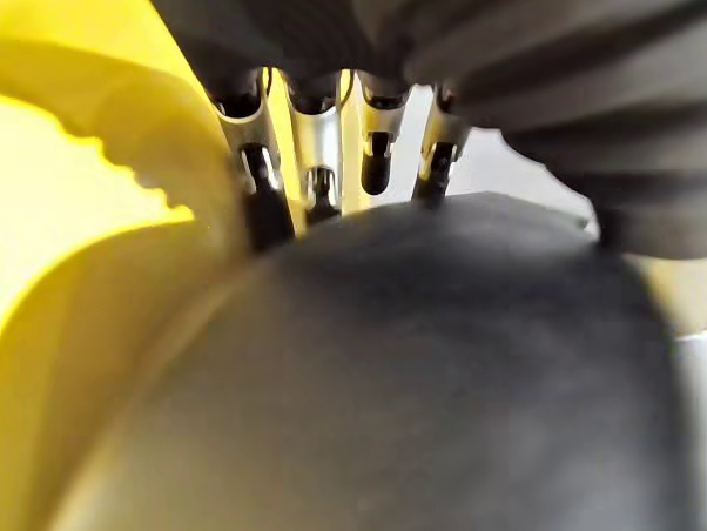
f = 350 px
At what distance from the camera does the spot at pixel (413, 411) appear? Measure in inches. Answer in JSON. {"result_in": 2.3}
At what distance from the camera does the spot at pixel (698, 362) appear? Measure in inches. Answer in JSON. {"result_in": 6.5}
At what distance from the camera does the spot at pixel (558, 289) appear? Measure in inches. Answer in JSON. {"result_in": 2.8}
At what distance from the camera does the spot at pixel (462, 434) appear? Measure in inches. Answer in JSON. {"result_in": 2.3}
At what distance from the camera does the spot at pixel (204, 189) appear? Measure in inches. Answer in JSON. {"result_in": 5.9}
